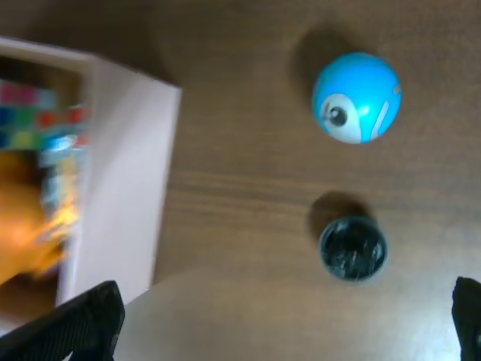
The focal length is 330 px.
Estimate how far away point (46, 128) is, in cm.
30.2
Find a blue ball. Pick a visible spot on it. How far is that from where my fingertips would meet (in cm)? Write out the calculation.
Where the fingertips would meet: at (277, 298), depth ~ 9.5 cm
Blue ball: at (356, 90), depth ~ 20.4 cm
Ahead = object depth - fingertip depth = 20.4 - 9.5 = 10.9 cm
Right of the fingertips ~ 4.9 cm
Down from the fingertips ~ -9.0 cm
Total distance = sqrt(ahead**2 + right**2 + down**2) = sqrt(10.9**2 + 4.9**2 + (-9.0)**2) = 15.0 cm
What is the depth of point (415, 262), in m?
0.262
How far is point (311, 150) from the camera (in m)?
0.269
